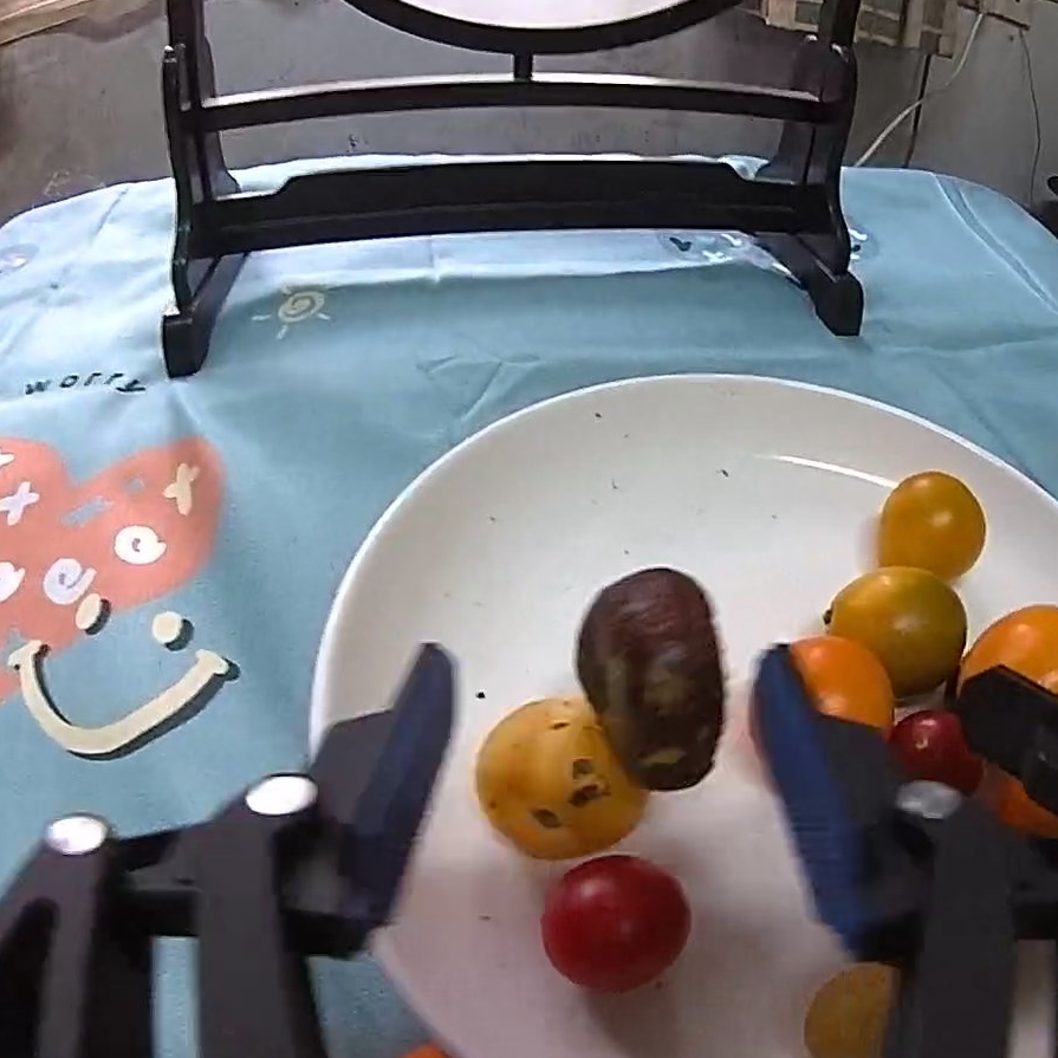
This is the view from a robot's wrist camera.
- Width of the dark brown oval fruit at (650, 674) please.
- 24 mm.
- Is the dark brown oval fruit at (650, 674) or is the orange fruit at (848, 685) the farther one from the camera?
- The orange fruit.
